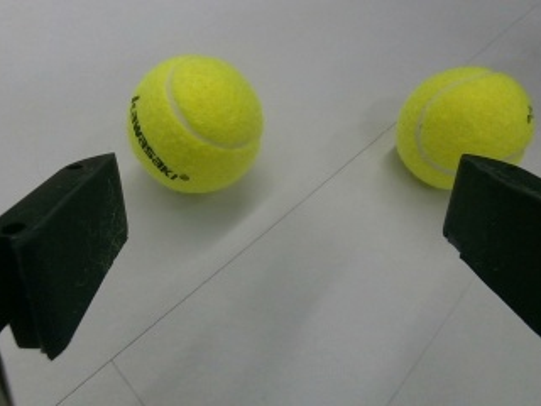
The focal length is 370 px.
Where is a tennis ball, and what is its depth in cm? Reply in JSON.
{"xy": [195, 109], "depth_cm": 15.2}
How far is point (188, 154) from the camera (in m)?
0.16
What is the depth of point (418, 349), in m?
0.16
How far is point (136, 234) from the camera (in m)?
0.18
